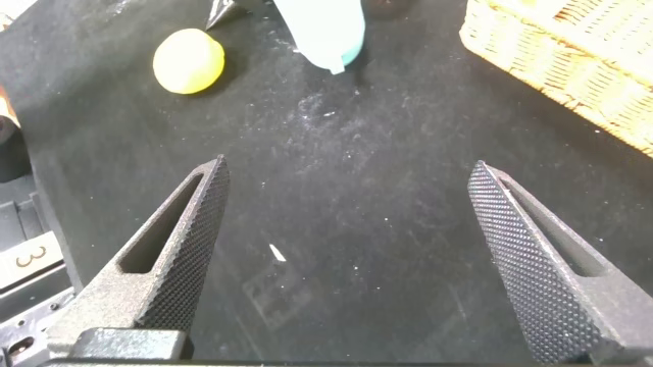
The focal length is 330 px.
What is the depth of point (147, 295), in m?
0.077
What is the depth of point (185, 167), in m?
0.372
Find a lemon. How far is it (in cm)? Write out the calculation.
Position in the image: (189, 55)
Opposite edges: (163, 86), (211, 38)
Apparent size = √((211 − 163)² + (86 − 38)²) = 68 px
Real size ≈ 7.9 cm
Distance from the camera = focal length × real size / apparent size = 330 × 7.9 / 68 = 38.3 cm
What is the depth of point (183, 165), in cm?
37.3
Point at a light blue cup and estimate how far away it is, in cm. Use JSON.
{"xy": [324, 21], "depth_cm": 30.3}
